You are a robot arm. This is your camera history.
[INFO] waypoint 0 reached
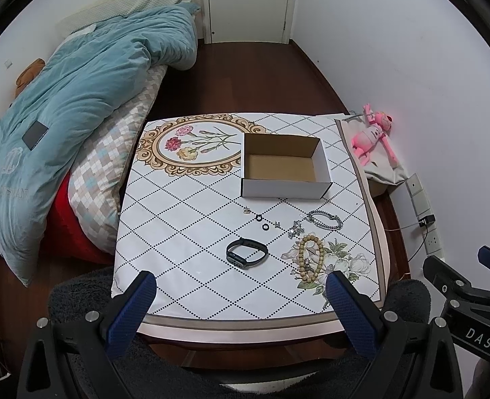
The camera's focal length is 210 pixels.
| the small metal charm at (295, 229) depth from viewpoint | 40.7cm |
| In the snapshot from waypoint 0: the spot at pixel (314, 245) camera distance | 39.5cm |
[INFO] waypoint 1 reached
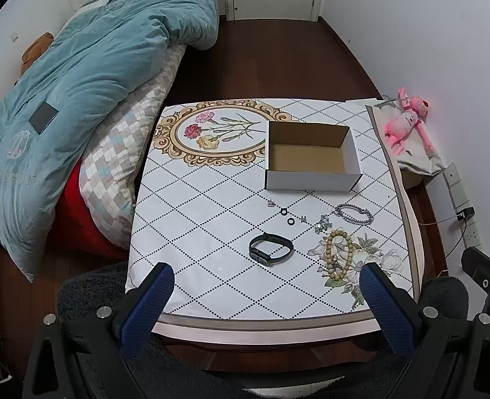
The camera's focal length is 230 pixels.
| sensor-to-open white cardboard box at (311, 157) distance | 47.0cm |
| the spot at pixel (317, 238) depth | 39.9cm |
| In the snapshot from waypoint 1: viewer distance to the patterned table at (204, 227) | 41.8cm |
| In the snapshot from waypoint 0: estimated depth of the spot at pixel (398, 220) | 82.0cm |
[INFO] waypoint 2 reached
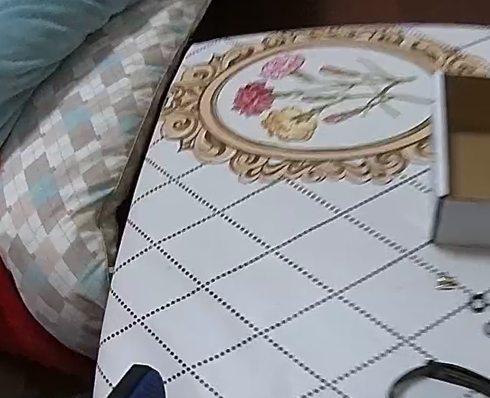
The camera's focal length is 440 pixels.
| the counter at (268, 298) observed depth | 33.3cm |
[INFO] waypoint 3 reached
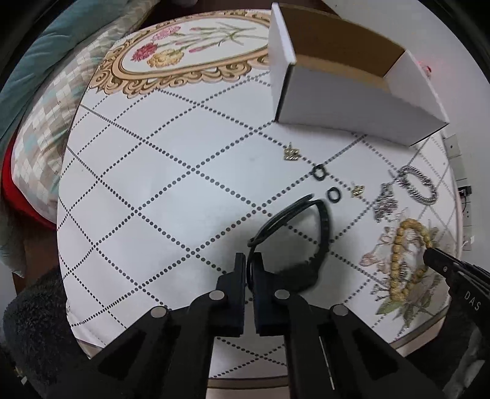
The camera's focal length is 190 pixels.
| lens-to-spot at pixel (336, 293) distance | 14.0cm |
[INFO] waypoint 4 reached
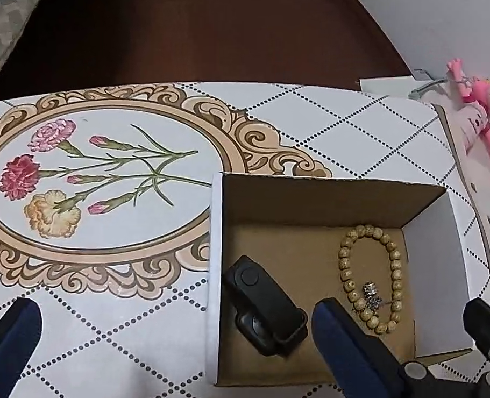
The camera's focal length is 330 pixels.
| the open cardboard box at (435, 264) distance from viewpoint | 22.5cm |
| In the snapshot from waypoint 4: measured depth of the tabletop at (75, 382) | 18.3cm |
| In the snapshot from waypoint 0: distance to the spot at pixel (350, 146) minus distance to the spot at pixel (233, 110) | -66.0cm |
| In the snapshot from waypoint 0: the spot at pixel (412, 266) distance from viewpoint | 69.8cm |
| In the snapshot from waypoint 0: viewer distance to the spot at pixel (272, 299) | 34.5cm |
